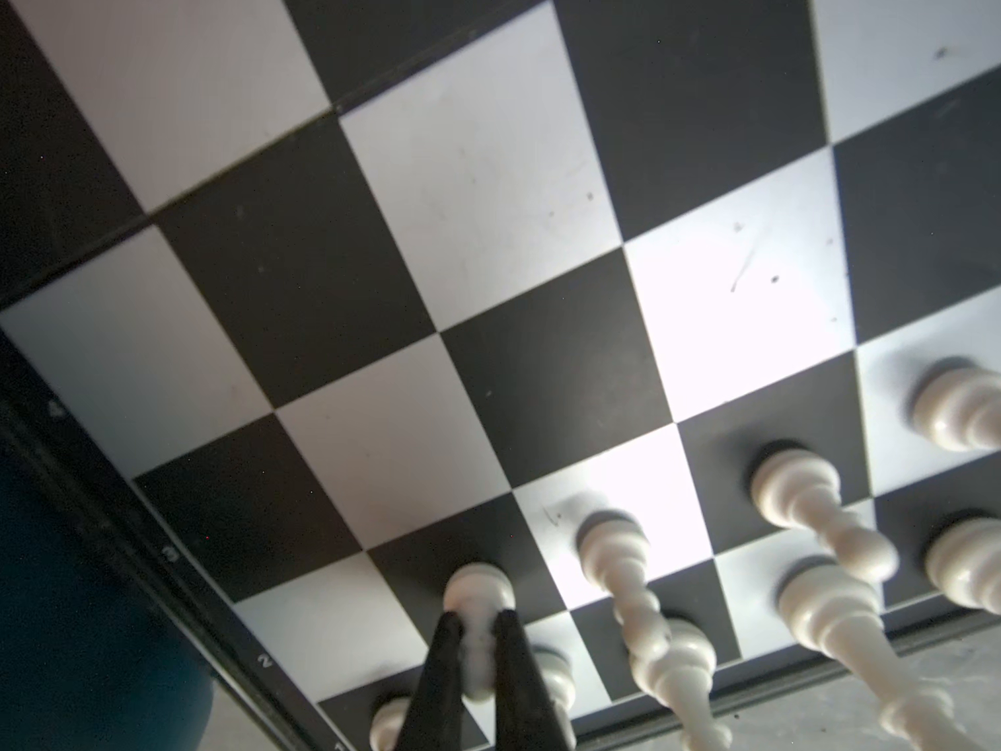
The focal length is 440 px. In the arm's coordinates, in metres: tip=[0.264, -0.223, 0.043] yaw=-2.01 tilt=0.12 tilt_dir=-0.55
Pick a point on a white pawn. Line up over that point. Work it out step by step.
White pawn: pixel (477, 588)
Going straight down, the gripper lands at: (476, 639)
Error right in the picture: about -0.001 m
Error up in the picture: about 0.009 m
Picture right, in the arm's axes = (cos(yaw), sin(yaw)) = (cos(-2.01), sin(-2.01)) = (-0.425, -0.905)
Picture up, in the arm's axes = (-sin(yaw), cos(yaw)) = (0.905, -0.425)
Move = error right * picture right + error up * picture up = -0.001 * (-0.425, -0.905) + 0.009 * (0.905, -0.425) = (0.009, -0.003) m
Goal = tip + move = (0.264, -0.223) + (0.009, -0.003) = (0.273, -0.226) m
Distance to move = sqrt(0.009^2 + (-0.003)^2) = 0.009 m
Already lined up (within 0.02 m)? 0.009 < 0.02, so yes
